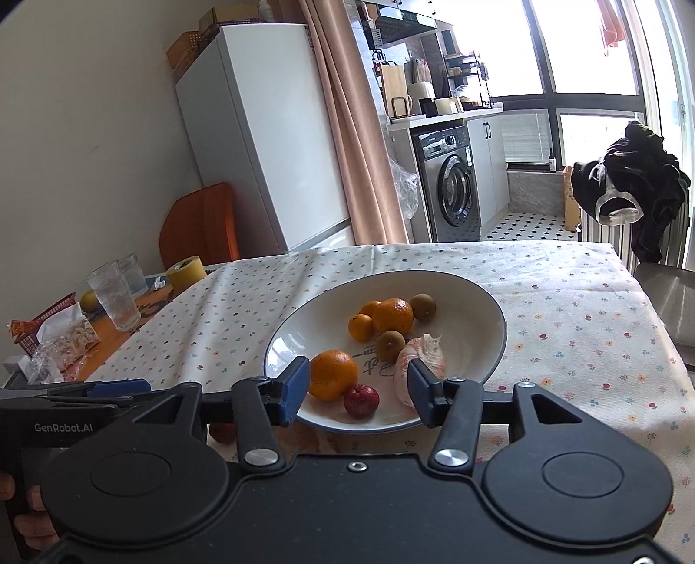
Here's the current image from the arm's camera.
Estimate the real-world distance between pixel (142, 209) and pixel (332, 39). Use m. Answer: about 1.076 m
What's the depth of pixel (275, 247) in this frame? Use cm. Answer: about 114.9 cm
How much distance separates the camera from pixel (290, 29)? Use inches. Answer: about 36.7 in
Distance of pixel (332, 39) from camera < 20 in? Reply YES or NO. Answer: NO
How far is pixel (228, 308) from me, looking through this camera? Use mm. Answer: about 474 mm
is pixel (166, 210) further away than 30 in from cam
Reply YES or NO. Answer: YES
